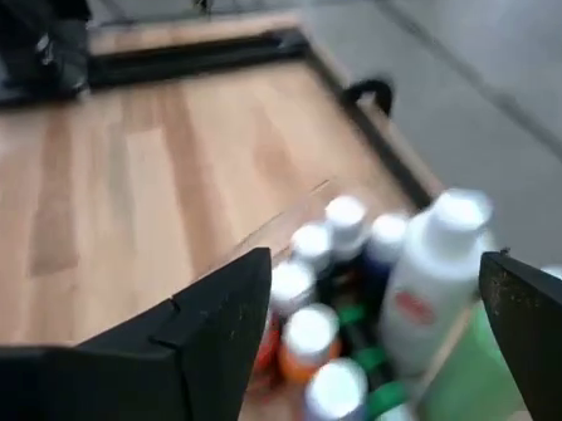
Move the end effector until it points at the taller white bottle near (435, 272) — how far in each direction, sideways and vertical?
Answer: right 2in, down 2in
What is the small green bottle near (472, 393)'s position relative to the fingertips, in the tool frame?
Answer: right 2in, down 5in, forward 3in
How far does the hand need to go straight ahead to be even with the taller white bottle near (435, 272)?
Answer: 4in
